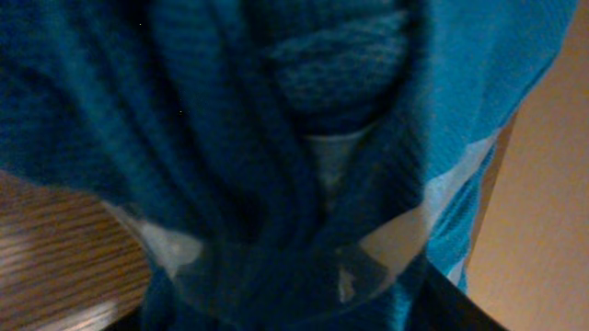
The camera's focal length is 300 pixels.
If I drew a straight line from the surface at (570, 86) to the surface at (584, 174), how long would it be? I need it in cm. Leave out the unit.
6.7
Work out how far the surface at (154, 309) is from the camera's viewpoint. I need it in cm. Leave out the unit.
6.1
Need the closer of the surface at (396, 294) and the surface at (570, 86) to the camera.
surface at (396, 294)
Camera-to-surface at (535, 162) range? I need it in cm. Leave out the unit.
24.5
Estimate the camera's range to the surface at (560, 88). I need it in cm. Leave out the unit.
22.4
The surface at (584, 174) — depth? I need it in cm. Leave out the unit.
22.4
